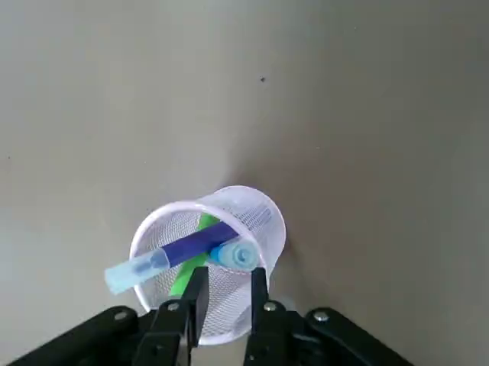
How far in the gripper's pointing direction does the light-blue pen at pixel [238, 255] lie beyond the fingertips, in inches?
1.2 inches

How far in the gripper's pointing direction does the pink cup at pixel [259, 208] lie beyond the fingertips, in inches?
2.7 inches

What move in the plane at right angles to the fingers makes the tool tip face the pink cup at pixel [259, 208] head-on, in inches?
Right 0.7 inches, up 1.0 inches

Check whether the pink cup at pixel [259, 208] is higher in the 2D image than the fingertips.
Yes

